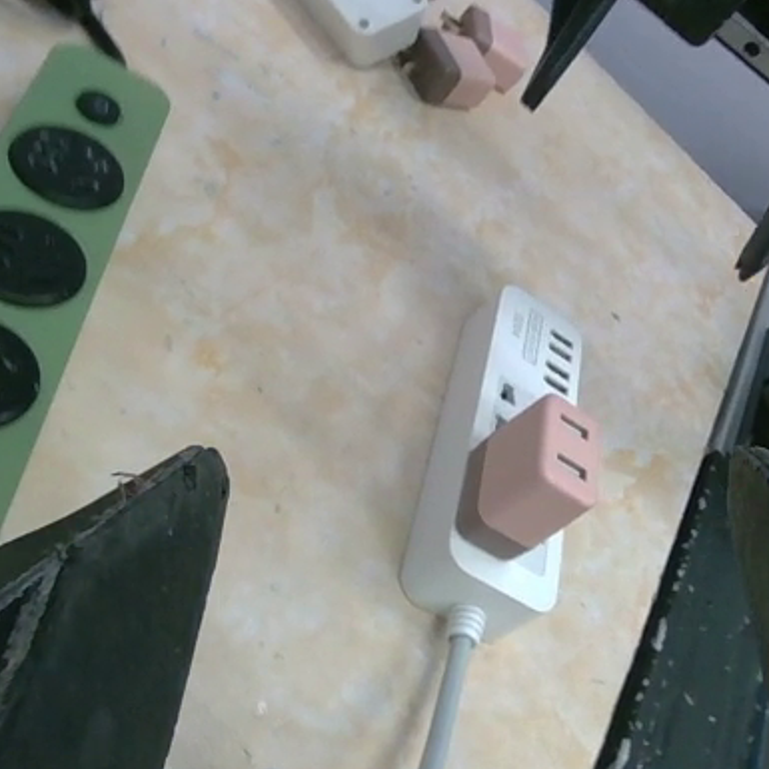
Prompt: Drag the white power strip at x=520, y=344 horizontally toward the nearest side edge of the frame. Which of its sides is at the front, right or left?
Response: right

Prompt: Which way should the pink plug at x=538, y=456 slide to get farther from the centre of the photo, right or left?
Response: right

